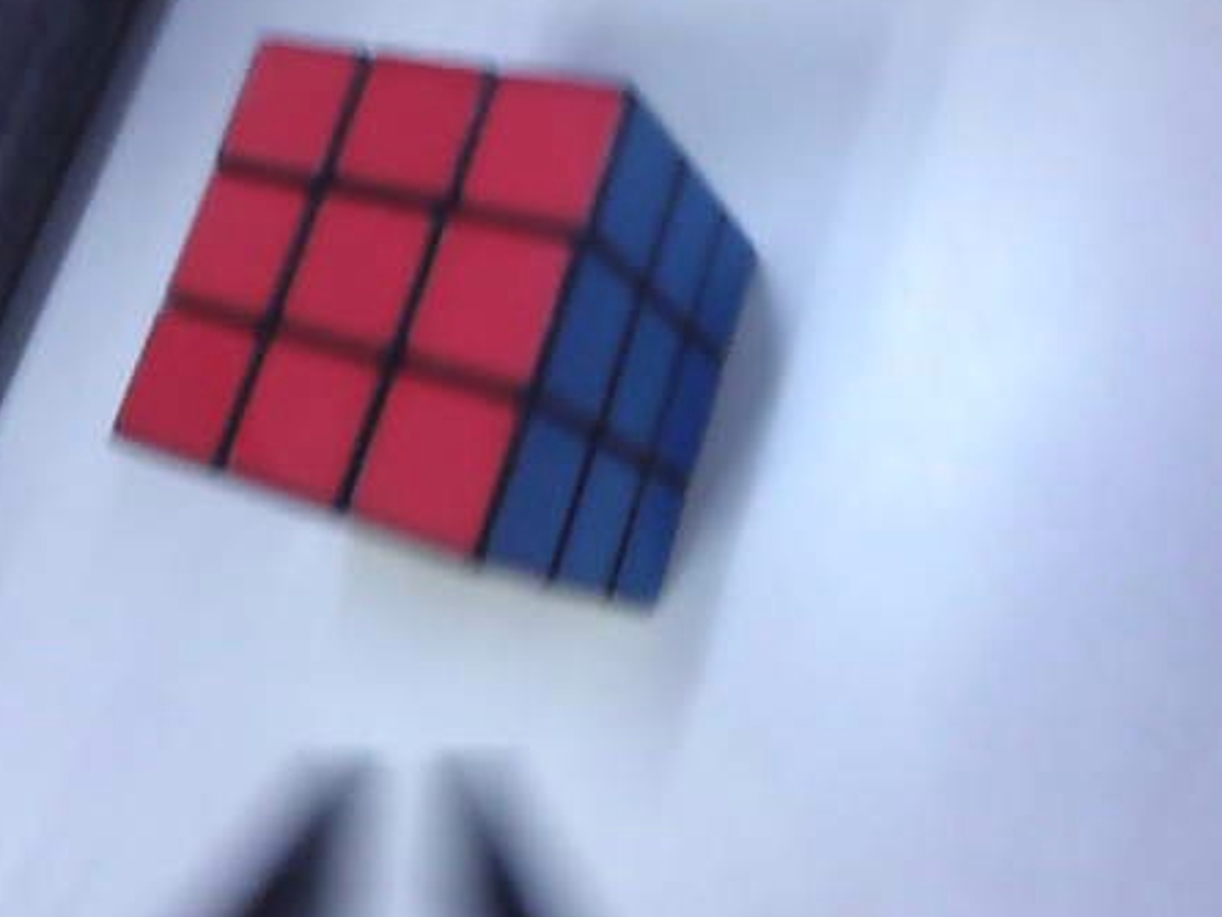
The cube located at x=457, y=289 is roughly 7.7 centimetres across.
